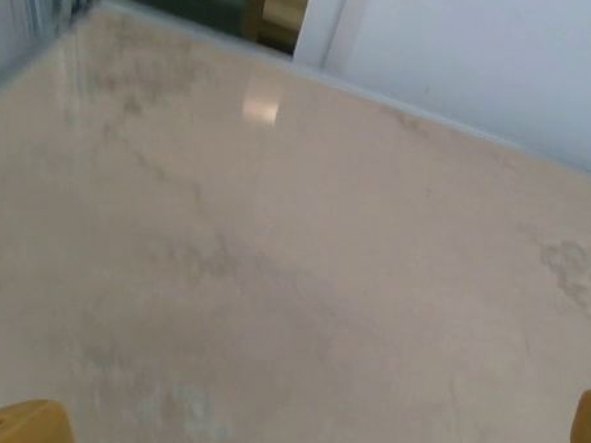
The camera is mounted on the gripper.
I need the actual distance from the surface at (34, 115) to the surface at (417, 340), not the on-screen one. 32.1cm
The surface at (292, 336) or the surface at (160, 43): which one is farther away from the camera? The surface at (160, 43)
Between the surface at (34, 115) and the surface at (8, 416), what's closest to the camera? The surface at (8, 416)
How distant is the surface at (43, 324) from the surface at (160, 43)? 31.1cm
What's the distance from my viewpoint to the surface at (542, 5)? 50.4cm
The surface at (417, 340) is how far from the camera? 32.8cm
